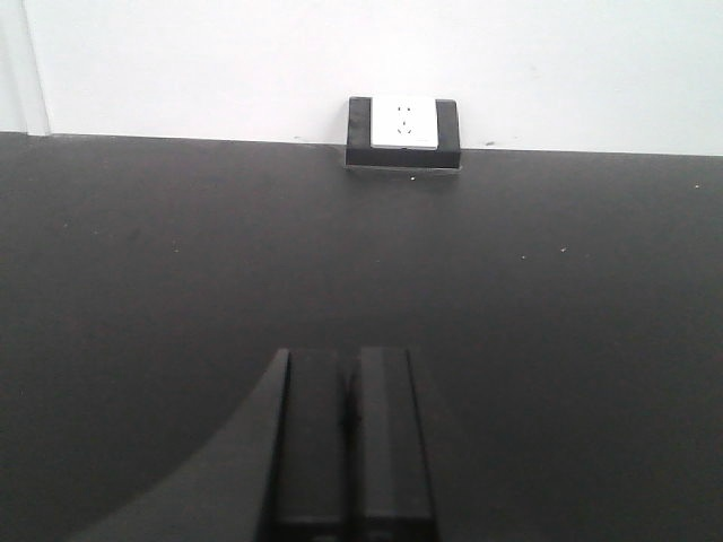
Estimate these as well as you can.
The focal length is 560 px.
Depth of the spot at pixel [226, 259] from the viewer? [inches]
about 19.7 in
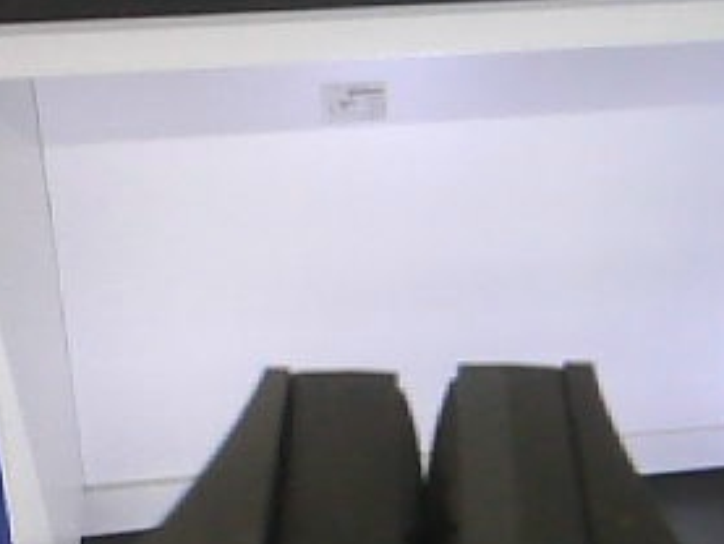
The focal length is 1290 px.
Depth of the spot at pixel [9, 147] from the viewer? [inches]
about 36.3 in
